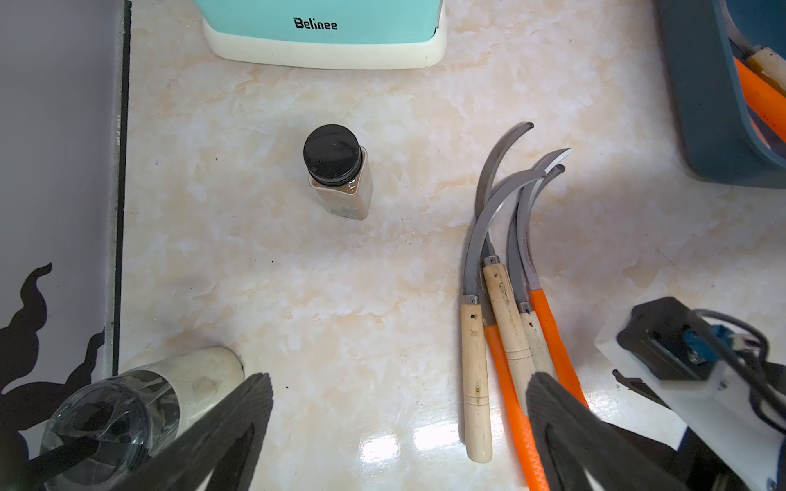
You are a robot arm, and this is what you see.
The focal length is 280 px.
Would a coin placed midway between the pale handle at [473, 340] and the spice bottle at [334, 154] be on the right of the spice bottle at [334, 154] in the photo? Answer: yes
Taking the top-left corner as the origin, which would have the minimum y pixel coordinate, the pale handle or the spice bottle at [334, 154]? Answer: the spice bottle
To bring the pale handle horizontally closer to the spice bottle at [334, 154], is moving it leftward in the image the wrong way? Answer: no
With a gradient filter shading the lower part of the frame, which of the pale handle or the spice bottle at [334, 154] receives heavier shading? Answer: the pale handle
